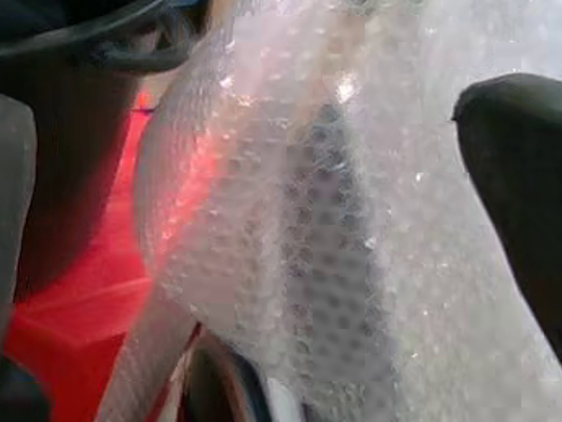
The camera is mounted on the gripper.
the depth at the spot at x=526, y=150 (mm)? about 88 millimetres
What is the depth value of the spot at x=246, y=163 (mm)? about 280 millimetres
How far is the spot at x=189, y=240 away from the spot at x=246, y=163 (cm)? about 5.1 centimetres
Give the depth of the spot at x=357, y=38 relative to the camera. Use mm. about 242 millimetres
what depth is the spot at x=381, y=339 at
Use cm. about 25.8 centimetres
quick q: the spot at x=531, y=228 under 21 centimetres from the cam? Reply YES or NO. YES
